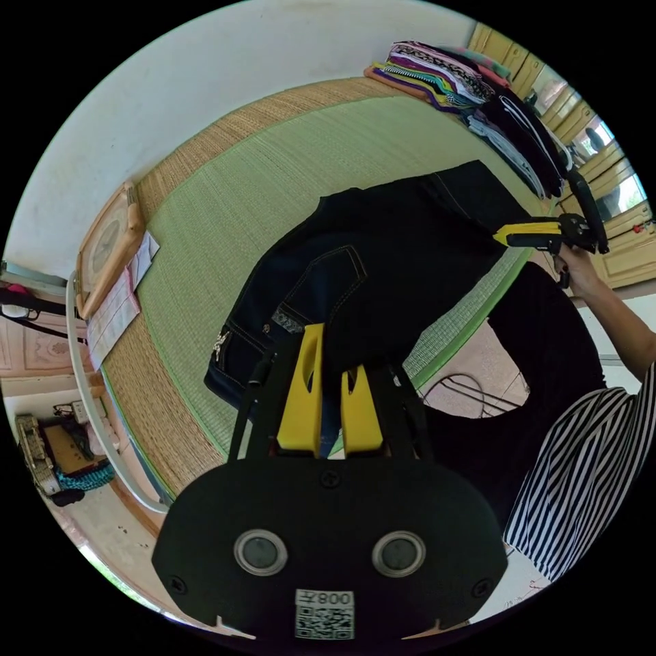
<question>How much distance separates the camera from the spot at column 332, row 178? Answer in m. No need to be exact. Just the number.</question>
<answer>0.37</answer>
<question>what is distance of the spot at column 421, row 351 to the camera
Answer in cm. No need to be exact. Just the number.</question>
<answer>33</answer>
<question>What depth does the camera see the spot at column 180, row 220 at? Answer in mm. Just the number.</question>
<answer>366</answer>
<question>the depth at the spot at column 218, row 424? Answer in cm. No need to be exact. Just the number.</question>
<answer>35</answer>
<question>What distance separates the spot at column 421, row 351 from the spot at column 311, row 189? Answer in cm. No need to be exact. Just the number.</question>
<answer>43</answer>
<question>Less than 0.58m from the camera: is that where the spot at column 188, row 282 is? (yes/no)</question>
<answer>Yes</answer>
